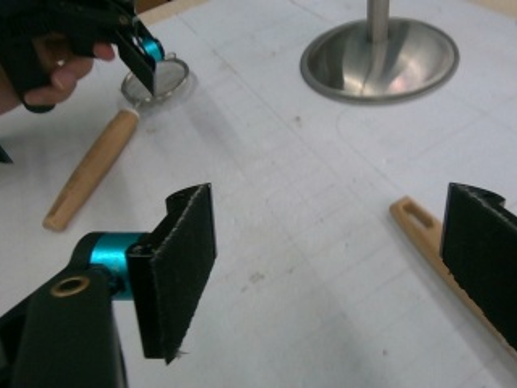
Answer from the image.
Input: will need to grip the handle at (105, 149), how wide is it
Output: 21 millimetres
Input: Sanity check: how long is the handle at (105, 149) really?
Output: Looks like 120 millimetres.
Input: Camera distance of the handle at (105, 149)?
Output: Maybe 291 millimetres.
